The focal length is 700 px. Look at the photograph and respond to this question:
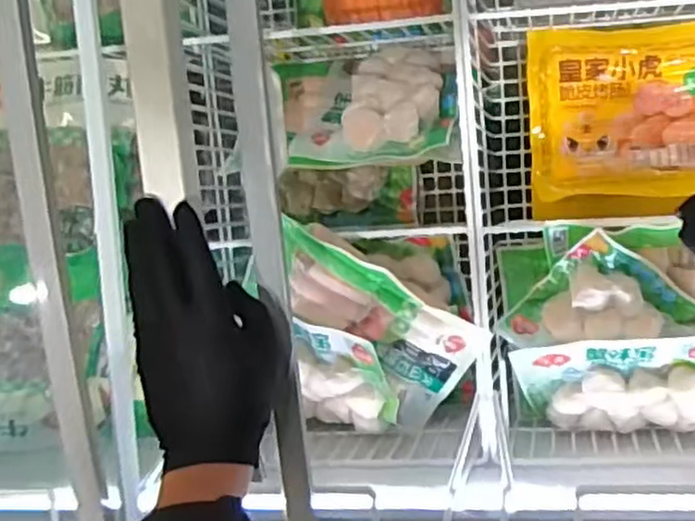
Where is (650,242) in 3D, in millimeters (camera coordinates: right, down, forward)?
(277, -16, 598)

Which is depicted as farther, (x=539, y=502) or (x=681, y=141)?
(x=681, y=141)

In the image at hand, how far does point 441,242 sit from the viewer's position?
2.209 feet

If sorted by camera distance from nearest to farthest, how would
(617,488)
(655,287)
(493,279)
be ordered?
1. (617,488)
2. (655,287)
3. (493,279)

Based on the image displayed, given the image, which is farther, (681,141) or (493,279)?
(493,279)

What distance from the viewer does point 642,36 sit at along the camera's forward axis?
0.624 metres

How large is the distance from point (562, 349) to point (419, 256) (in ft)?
0.554

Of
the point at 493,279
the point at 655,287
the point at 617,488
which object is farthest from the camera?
the point at 493,279

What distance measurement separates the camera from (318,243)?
2.101 ft

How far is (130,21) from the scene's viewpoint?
461mm

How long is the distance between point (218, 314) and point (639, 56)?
45.0cm

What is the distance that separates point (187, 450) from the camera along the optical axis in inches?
18.89

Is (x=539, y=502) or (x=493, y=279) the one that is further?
(x=493, y=279)

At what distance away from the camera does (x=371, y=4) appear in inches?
30.37

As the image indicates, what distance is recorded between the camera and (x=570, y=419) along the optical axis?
0.670 m

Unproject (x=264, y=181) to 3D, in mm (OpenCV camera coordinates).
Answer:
(-54, -55, 511)

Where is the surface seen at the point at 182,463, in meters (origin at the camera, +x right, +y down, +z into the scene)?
(-0.100, 0.129, 0.481)

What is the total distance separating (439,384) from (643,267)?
0.229 m

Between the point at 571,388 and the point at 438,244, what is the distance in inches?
7.37

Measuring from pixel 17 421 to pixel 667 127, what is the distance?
29.16 inches

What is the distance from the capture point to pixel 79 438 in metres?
0.586

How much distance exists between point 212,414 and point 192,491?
0.156ft

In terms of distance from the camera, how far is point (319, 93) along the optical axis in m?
0.770
